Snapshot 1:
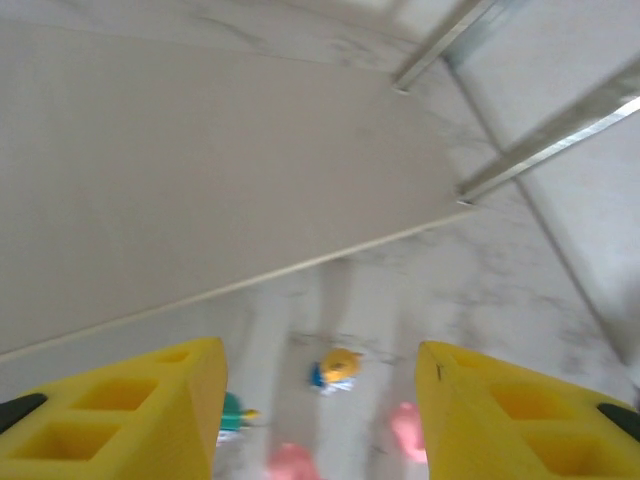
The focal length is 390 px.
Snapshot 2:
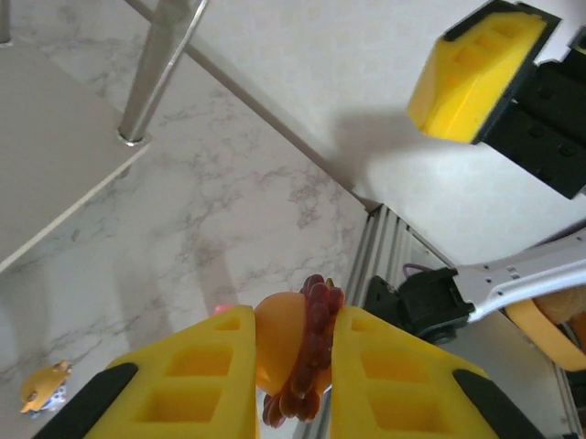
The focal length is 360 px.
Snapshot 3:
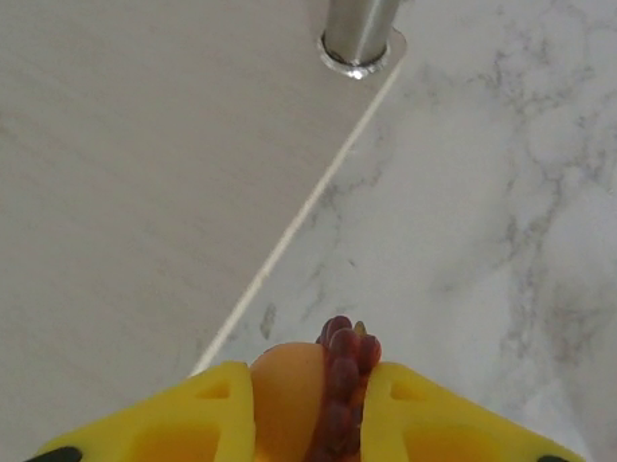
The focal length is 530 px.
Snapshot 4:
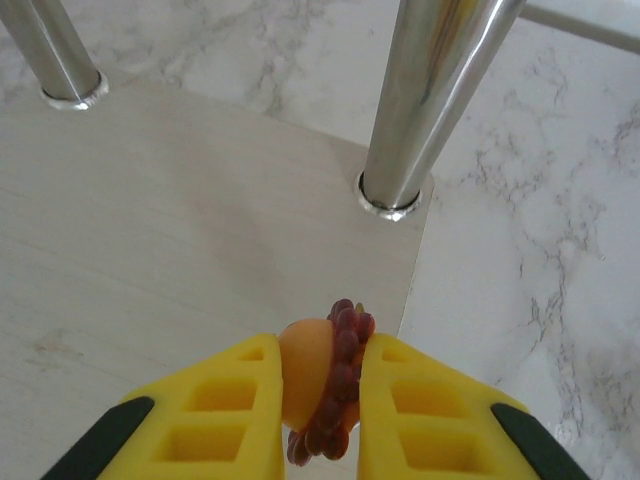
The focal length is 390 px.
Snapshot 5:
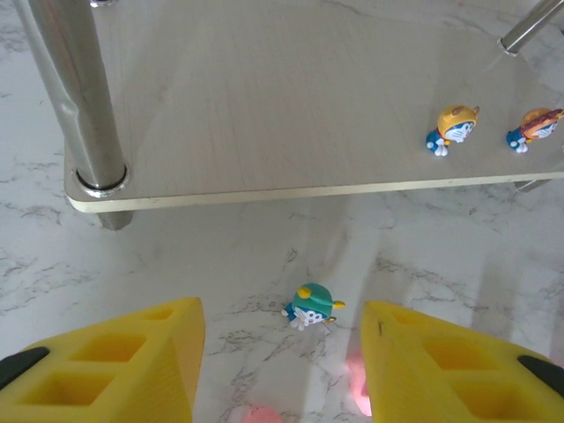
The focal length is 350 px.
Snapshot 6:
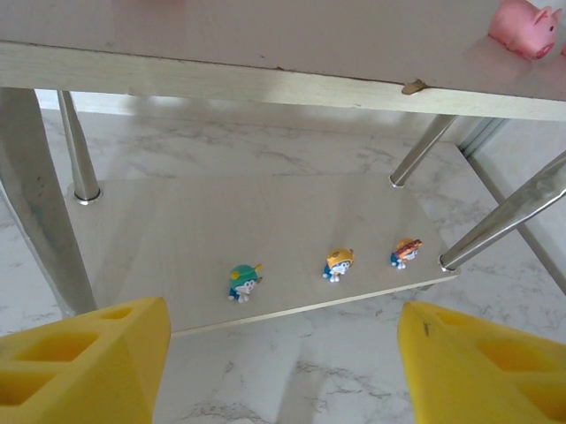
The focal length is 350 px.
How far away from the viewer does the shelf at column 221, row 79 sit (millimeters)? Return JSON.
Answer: {"value_mm": 127}
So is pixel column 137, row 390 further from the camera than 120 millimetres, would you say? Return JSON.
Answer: {"value": false}
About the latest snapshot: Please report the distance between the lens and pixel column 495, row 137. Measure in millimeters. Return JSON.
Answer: {"value_mm": 824}
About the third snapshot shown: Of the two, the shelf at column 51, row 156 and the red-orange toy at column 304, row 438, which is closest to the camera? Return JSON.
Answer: {"value": "red-orange toy"}
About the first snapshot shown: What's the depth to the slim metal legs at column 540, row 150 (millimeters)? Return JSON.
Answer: {"value_mm": 371}
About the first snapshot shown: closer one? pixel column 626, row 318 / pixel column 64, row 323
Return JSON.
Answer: {"value": "pixel column 64, row 323"}
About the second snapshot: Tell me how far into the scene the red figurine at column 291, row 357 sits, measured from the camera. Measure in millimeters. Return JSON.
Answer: {"value_mm": 81}
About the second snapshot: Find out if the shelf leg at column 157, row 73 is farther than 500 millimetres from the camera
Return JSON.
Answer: {"value": false}
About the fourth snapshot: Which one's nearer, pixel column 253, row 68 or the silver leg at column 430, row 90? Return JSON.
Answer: {"value": "silver leg at column 430, row 90"}
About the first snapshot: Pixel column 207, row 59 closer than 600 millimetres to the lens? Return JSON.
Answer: {"value": true}
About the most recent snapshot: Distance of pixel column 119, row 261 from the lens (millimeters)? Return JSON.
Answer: {"value_mm": 360}
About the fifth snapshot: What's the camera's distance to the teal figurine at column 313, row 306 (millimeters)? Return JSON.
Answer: {"value_mm": 235}
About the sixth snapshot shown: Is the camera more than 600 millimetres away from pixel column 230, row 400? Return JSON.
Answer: {"value": false}
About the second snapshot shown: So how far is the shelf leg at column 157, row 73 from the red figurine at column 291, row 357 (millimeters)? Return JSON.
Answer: {"value_mm": 327}
